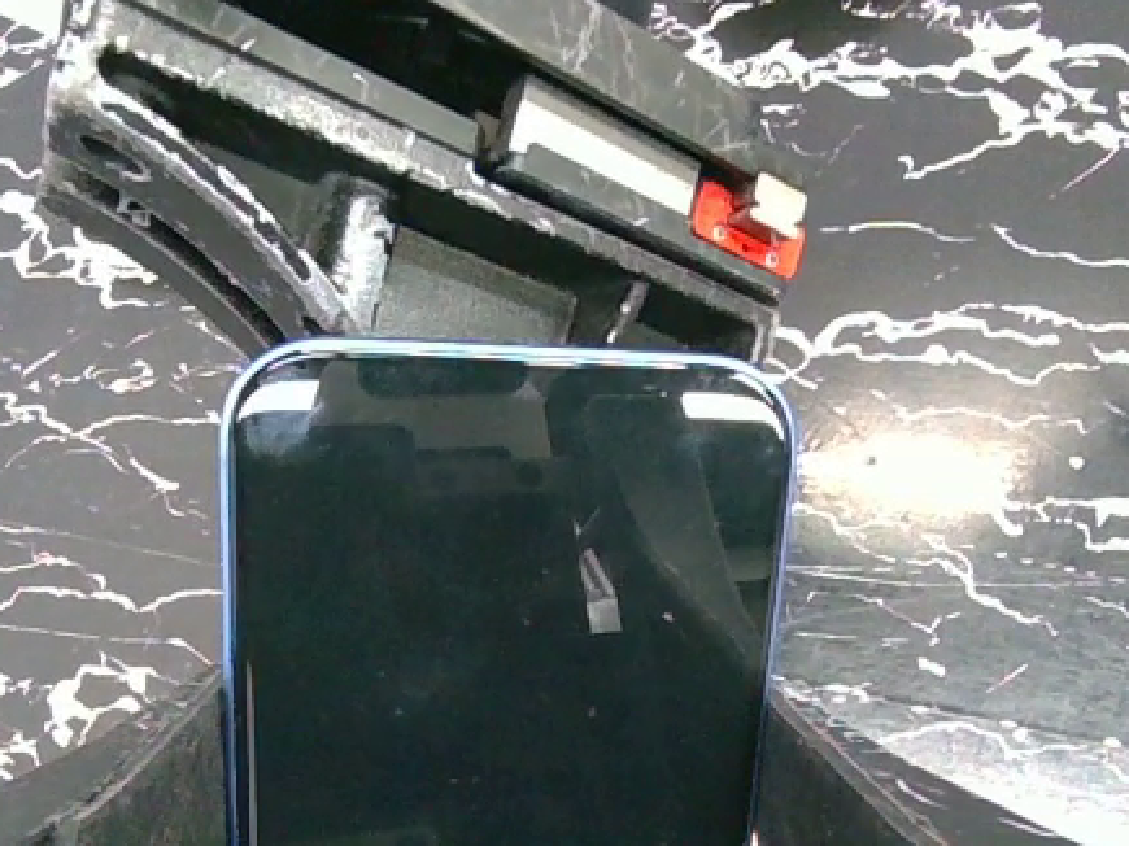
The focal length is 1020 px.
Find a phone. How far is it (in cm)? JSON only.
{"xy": [502, 559], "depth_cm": 12.7}
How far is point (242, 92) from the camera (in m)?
0.114
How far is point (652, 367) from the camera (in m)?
0.123
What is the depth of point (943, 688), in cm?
31.5
